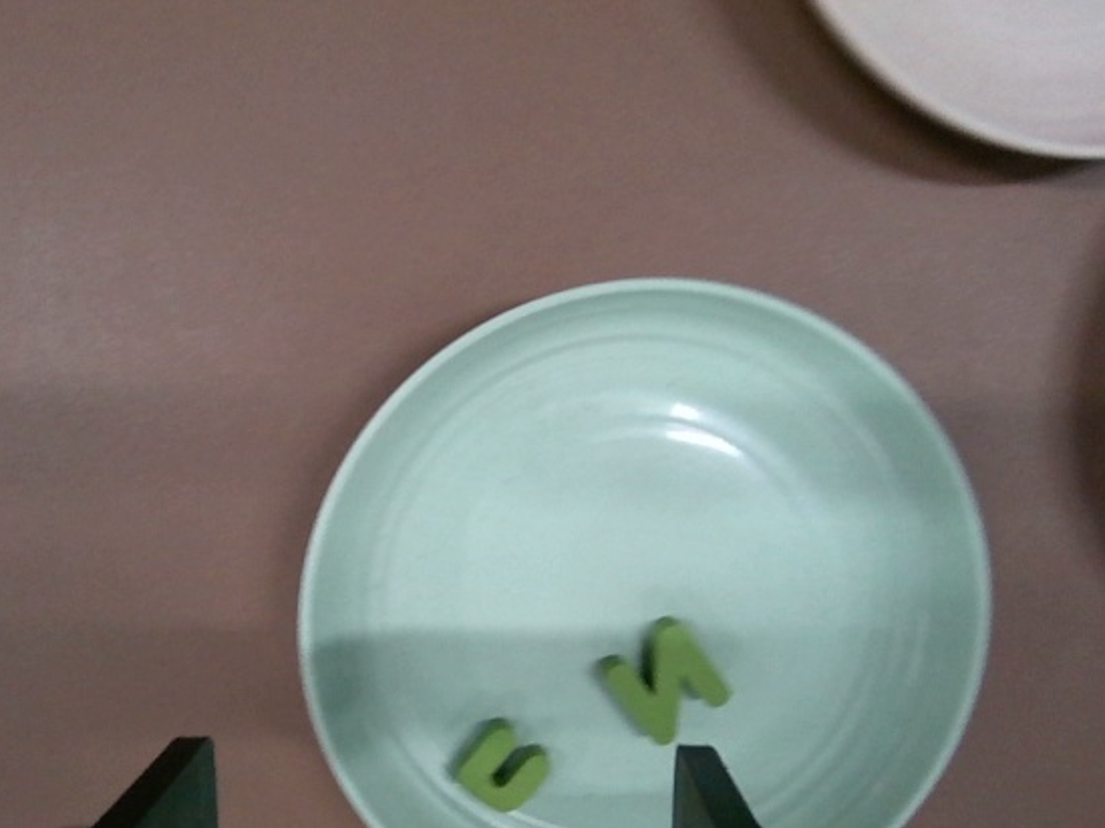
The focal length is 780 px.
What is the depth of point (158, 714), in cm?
24.8
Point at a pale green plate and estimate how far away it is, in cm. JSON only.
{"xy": [635, 452], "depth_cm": 23.6}
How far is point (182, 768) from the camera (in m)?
0.14
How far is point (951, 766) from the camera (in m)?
0.26
